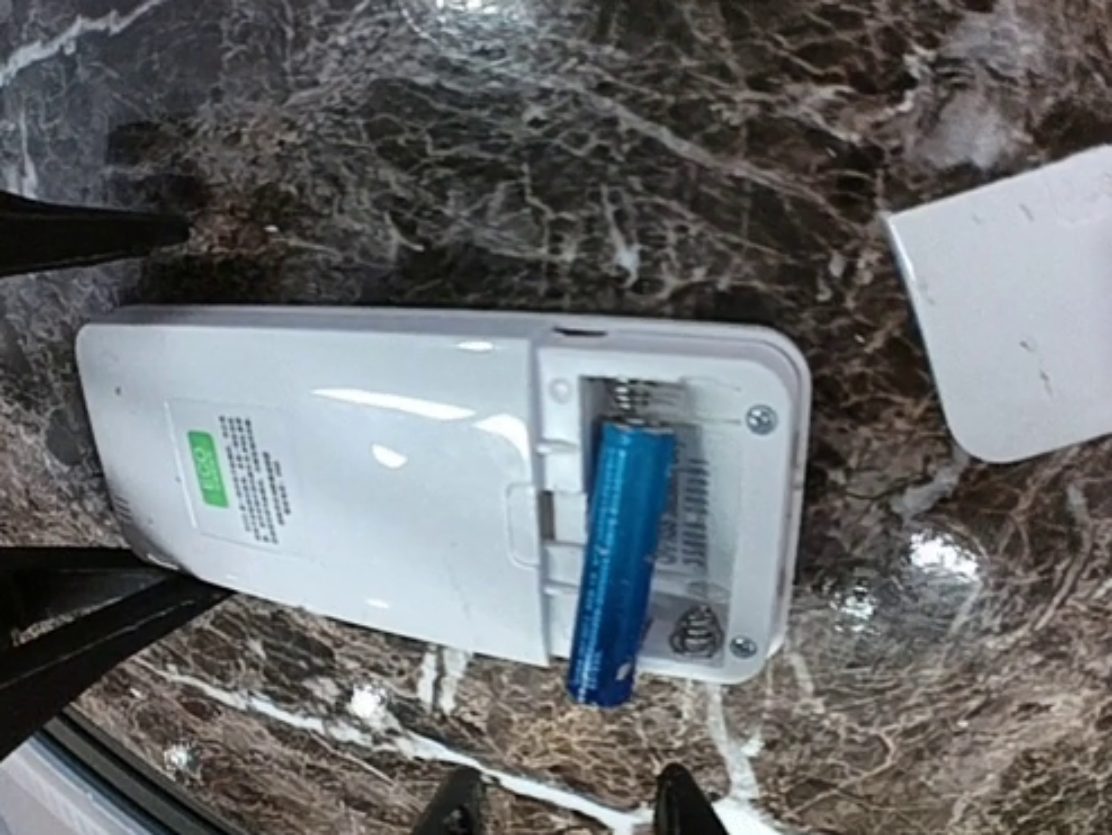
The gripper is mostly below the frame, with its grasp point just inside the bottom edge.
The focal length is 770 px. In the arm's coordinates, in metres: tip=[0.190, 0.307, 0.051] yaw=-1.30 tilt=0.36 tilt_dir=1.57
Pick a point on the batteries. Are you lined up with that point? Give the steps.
Batteries: pixel (613, 559)
Where the gripper would land: (604, 721)
Offset right in the image ≈ 0.000 m
Offset up in the image ≈ 0.025 m
Image right, in the arm's axes = (cos(yaw), sin(yaw)) = (cos(-1.30), sin(-1.30)) = (0.267, -0.964)
Image up, in the arm's axes = (-sin(yaw), cos(yaw)) = (0.964, 0.267)
Move = offset right · image right + offset up · image up = 0.000 · (0.267, -0.964) + 0.025 · (0.964, 0.267) = (0.024, 0.007) m
New position = tip + move = (0.190, 0.307) + (0.024, 0.007) = (0.214, 0.314) m
Distance to move = √(0.024² + 0.007²) = 0.025 m
Lined up (within 0.02 m)? 0.025 ≥ 0.02, so no
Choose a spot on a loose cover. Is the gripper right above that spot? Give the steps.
Loose cover: pixel (1099, 282)
Where the gripper would land: (604, 721)
Offset right in the image ≈ 0.059 m
Offset up in the image ≈ 0.068 m
Image right, in the arm's axes = (cos(yaw), sin(yaw)) = (cos(-1.30), sin(-1.30)) = (0.267, -0.964)
Image up, in the arm's axes = (-sin(yaw), cos(yaw)) = (0.964, 0.267)
Move = offset right · image right + offset up · image up = 0.059 · (0.267, -0.964) + 0.068 · (0.964, 0.267) = (0.081, -0.039) m
New position = tip + move = (0.190, 0.307) + (0.081, -0.039) = (0.271, 0.268) m
Distance to move = √(0.081² + (-0.039)²) = 0.090 m
Lined up (within 0.02 m)? 0.090 ≥ 0.02, so no
